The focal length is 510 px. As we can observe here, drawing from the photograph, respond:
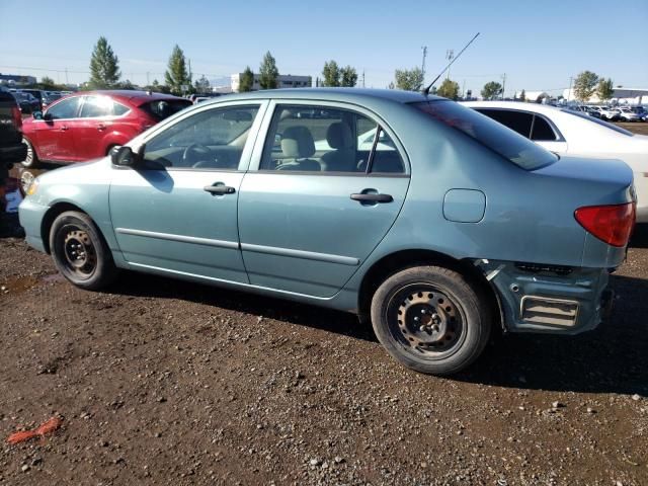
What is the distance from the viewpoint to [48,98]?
3684 centimetres

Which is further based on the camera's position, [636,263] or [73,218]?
[636,263]

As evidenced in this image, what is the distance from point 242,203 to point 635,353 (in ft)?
9.40

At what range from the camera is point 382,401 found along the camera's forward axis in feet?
9.68

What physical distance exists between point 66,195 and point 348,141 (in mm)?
2513

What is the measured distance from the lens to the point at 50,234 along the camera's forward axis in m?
4.49

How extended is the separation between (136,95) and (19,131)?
92.6 inches

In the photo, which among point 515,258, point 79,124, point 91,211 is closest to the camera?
point 515,258

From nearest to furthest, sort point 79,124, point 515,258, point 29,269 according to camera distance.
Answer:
point 515,258, point 29,269, point 79,124

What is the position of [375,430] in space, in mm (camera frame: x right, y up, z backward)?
(270, -994, -2691)

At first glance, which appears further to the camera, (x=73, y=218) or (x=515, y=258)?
(x=73, y=218)

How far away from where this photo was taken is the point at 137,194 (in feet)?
12.9

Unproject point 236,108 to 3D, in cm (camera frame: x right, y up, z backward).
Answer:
(-65, 100, -378)

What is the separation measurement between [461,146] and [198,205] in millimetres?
1856

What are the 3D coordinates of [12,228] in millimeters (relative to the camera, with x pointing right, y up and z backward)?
(-4014, 189, -6559)

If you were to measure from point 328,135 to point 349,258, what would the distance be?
0.90m

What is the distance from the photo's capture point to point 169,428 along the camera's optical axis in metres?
2.69

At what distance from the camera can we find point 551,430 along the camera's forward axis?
270 centimetres

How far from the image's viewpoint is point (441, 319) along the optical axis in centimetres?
311

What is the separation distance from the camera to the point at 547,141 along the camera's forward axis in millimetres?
6020

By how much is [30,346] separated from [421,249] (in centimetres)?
275

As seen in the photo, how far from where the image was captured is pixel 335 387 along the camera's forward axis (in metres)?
3.09

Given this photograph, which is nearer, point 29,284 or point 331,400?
point 331,400
